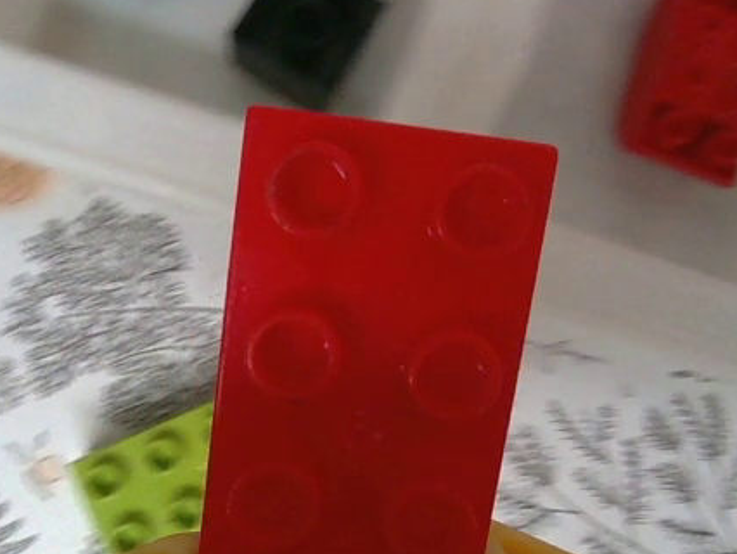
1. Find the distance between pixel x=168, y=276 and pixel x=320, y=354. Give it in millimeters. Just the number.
132
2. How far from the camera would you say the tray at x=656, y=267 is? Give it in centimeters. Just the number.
16.9
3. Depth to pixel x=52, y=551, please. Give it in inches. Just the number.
7.1
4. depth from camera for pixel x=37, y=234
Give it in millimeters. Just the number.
188
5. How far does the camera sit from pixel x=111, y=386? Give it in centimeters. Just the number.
18.7
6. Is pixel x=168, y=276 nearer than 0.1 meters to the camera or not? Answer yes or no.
no
